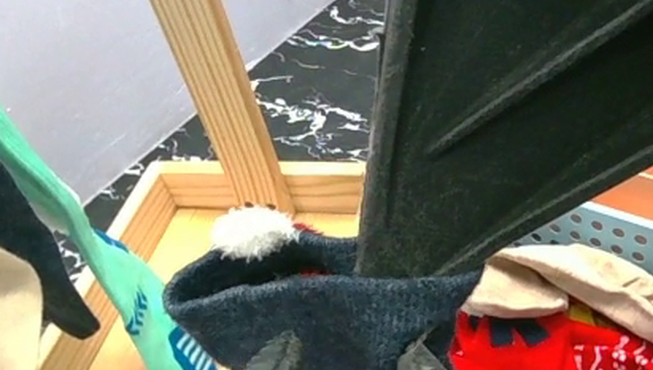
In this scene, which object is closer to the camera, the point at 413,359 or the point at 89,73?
the point at 413,359

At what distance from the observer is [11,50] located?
645 mm

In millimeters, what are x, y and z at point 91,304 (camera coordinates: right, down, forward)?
(-190, 97, 558)

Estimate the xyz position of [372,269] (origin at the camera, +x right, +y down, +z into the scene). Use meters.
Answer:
(0.009, 0.017, 0.136)

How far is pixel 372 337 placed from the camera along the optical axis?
13.2cm

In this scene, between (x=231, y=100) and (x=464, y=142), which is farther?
(x=231, y=100)

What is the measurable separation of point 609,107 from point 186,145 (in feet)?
2.220

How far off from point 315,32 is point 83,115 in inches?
12.08

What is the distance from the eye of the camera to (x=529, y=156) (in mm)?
126

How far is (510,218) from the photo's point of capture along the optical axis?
0.130m

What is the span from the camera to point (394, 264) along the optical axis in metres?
0.135

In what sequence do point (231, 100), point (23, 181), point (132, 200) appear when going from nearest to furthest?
point (23, 181), point (231, 100), point (132, 200)

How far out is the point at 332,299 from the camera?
0.131 metres

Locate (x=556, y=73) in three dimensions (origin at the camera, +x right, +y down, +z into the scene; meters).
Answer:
(0.040, -0.019, 0.119)

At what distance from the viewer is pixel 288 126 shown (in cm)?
74.5

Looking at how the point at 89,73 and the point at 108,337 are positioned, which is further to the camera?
the point at 89,73

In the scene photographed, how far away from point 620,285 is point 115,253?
318 millimetres

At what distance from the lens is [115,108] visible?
73.6 cm

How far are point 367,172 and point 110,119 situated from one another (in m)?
0.650

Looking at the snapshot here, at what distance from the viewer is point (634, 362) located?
15.56 inches

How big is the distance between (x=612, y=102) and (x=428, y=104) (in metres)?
0.032

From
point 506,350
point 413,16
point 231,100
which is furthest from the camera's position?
point 231,100

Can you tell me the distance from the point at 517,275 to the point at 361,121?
31.6 cm
